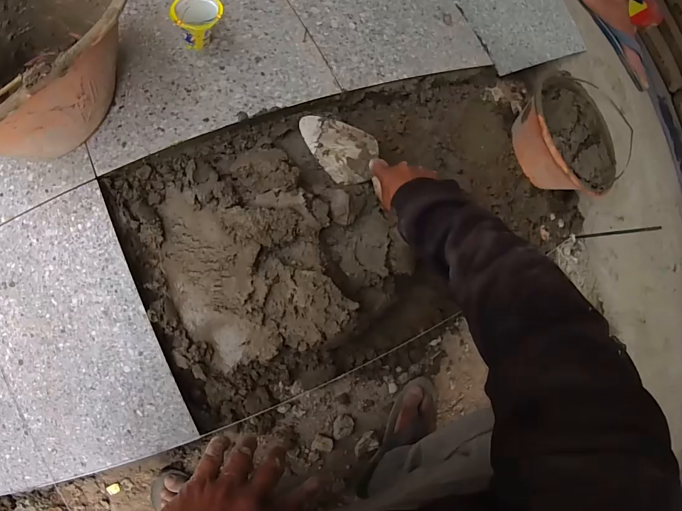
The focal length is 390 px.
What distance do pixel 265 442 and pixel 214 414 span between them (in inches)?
4.01

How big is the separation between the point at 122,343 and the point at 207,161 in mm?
289

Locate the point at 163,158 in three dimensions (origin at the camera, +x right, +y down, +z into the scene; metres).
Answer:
(-0.252, -0.147, 0.508)

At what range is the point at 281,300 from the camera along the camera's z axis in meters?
0.52

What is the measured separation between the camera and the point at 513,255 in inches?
13.15

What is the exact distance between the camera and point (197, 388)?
0.52 meters

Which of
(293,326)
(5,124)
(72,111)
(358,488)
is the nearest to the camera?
(5,124)

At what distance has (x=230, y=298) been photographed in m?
0.52

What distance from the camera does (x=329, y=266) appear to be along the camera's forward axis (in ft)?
1.78

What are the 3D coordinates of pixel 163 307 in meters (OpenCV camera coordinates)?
(-0.238, 0.070, 0.479)

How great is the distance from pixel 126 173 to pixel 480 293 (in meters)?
0.48

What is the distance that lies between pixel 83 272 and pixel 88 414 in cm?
20.5

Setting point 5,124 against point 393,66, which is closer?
point 5,124

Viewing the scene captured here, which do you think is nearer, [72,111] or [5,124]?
[5,124]

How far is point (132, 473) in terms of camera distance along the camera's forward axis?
0.46 m

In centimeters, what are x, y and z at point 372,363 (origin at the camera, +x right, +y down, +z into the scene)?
(5.5, 17.2, 61.1)

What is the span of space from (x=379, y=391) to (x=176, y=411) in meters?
0.34

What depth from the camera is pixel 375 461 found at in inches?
24.37

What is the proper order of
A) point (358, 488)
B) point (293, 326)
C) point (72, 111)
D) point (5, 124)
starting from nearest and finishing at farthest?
point (5, 124) < point (72, 111) < point (293, 326) < point (358, 488)

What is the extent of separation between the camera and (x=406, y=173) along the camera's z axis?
1.550 feet

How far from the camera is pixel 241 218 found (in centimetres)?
49.4

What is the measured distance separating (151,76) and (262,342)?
16.97 inches

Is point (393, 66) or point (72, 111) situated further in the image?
point (393, 66)
